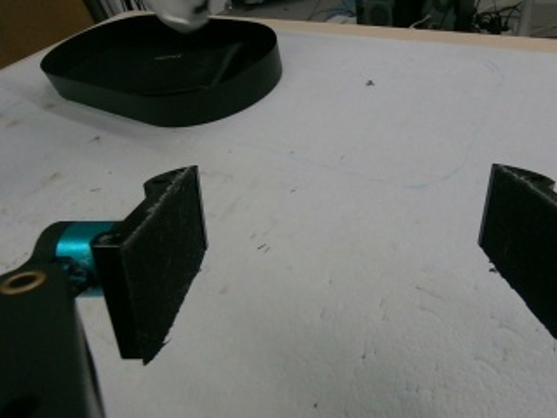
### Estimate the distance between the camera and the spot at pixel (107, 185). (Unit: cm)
29.2cm

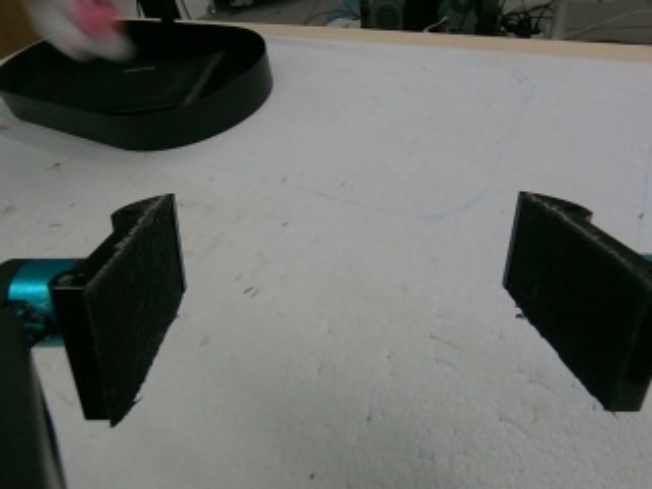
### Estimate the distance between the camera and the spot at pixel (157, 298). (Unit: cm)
9.4cm

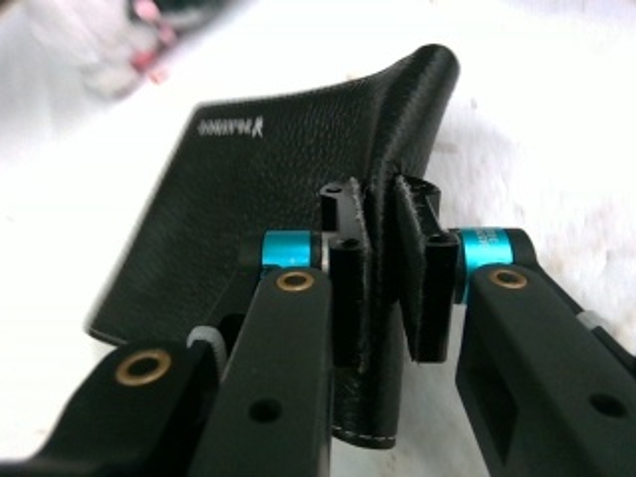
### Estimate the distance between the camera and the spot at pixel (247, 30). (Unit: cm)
20.8cm

